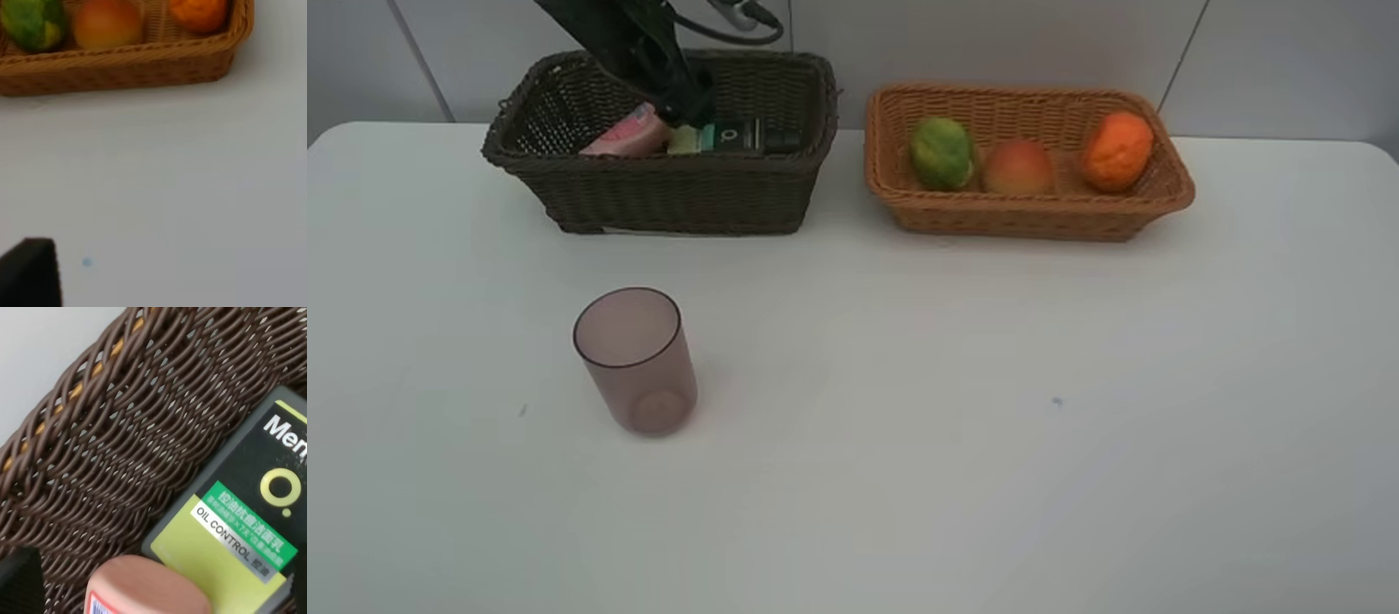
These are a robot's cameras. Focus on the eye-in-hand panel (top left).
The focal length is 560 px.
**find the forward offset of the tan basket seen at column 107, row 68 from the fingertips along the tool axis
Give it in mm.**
About 392 millimetres.

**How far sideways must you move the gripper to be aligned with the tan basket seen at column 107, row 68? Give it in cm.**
11.9 centimetres left or so.

